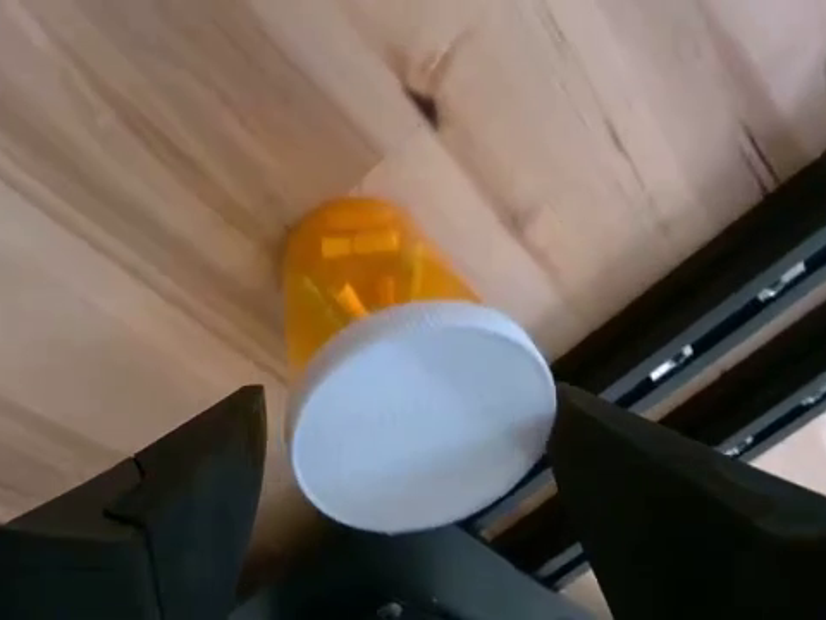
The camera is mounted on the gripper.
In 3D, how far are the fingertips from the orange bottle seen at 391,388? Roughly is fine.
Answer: about 3 centimeters
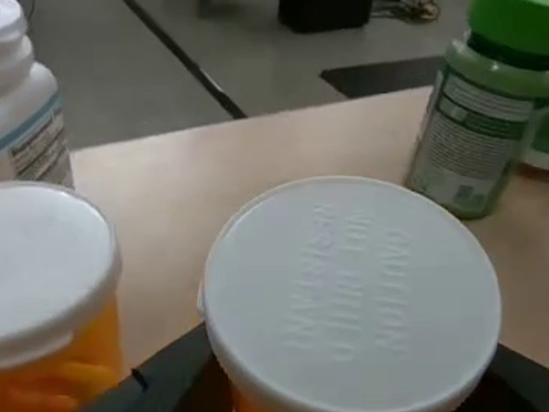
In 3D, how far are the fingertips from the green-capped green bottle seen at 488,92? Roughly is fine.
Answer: about 14 centimeters
